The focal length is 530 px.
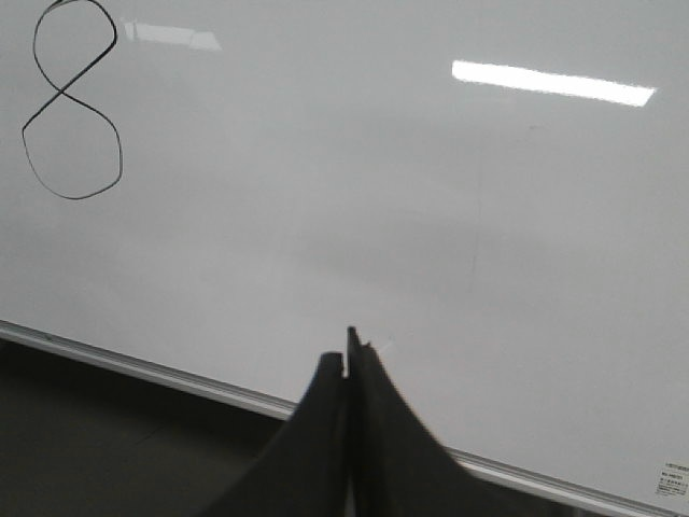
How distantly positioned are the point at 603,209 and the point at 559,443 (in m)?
0.185

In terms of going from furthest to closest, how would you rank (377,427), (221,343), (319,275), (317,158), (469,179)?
(221,343)
(319,275)
(317,158)
(469,179)
(377,427)

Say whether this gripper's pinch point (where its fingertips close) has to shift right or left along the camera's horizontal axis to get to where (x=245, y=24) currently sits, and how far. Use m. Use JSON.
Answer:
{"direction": "left", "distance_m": 0.070}

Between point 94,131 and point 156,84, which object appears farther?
point 94,131

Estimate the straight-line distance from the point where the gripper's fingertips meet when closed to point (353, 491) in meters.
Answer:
0.025

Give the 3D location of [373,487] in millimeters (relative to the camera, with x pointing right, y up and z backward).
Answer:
(4, -32, -70)

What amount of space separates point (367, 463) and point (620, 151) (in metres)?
0.326

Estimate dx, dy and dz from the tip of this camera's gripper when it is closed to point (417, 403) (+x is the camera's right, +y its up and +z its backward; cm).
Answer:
(5.9, -9.6, -31.5)

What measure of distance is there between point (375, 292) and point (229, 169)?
0.148 meters

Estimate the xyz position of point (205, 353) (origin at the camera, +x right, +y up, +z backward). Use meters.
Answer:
(-0.121, -0.096, -0.473)

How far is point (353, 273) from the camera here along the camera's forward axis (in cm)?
41.1

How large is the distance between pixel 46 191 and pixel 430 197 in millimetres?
330

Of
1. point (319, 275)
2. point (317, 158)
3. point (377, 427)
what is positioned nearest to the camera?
point (377, 427)

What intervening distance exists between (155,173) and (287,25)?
0.160 meters

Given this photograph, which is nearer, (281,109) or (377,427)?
(377,427)

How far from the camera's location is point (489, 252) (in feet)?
1.239

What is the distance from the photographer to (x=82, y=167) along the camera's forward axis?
447 millimetres

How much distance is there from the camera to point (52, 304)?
50.0 cm

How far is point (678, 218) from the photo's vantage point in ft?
1.115

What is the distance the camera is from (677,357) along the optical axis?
0.365 m

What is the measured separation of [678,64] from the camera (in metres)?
0.317

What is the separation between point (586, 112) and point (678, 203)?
82mm

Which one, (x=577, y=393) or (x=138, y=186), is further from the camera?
(x=138, y=186)

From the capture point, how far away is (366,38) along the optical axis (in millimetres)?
358

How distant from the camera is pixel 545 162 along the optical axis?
35.1cm

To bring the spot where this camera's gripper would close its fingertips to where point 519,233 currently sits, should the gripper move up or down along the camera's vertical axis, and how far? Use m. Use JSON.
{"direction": "up", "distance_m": 0.041}

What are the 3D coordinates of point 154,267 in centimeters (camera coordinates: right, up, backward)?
(-16.1, -1.9, -45.8)
